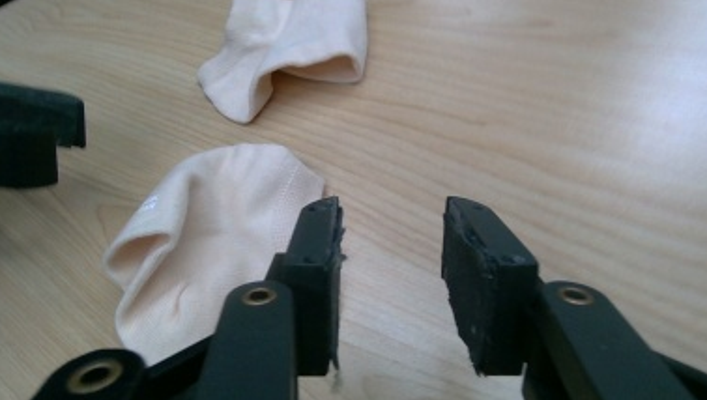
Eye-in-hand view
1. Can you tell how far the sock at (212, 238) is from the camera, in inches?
7.0 inches.
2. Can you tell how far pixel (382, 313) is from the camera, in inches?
5.7 inches.
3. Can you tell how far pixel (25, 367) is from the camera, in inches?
6.1 inches.
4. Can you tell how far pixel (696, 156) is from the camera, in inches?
6.5 inches.
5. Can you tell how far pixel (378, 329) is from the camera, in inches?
5.6 inches.
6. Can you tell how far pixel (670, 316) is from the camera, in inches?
5.1 inches.
